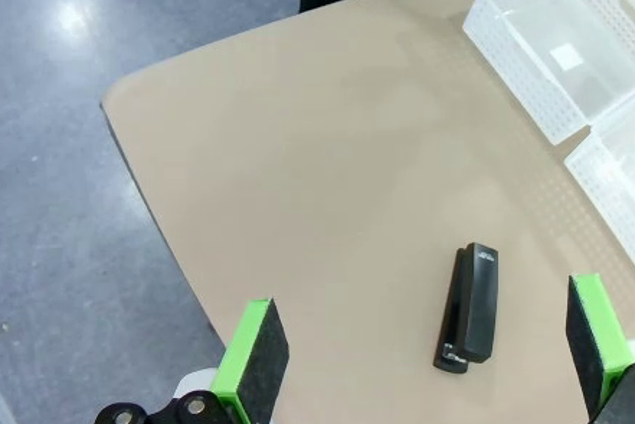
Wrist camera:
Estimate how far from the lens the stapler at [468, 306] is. around 43.4 cm
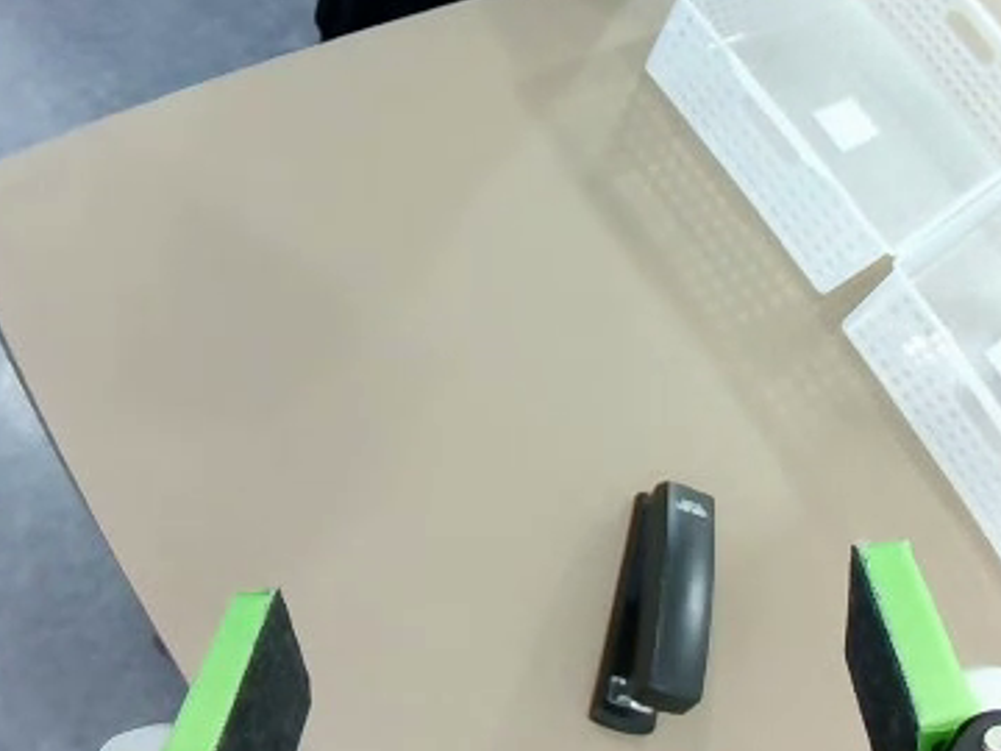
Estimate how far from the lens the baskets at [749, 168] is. around 61.4 cm
